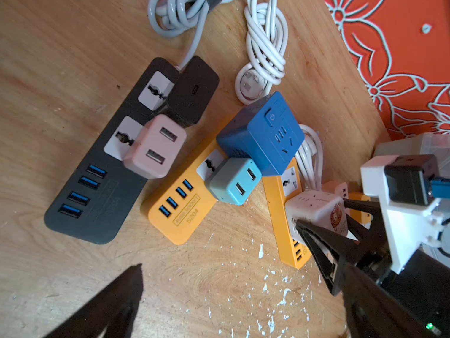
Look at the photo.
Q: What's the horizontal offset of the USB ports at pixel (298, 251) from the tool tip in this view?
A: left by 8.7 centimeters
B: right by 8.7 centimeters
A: B
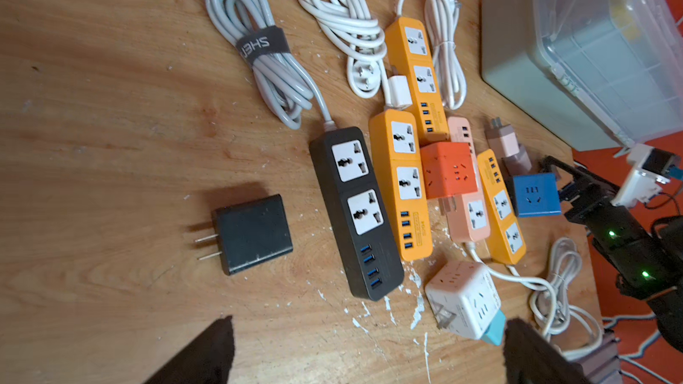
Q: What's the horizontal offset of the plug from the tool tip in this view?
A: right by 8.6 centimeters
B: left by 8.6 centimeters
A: B
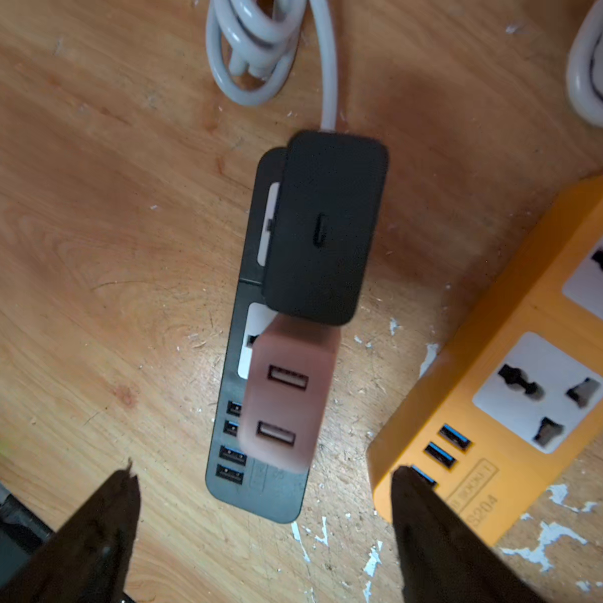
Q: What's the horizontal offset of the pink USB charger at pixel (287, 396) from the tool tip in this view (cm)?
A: right by 0.7 centimeters
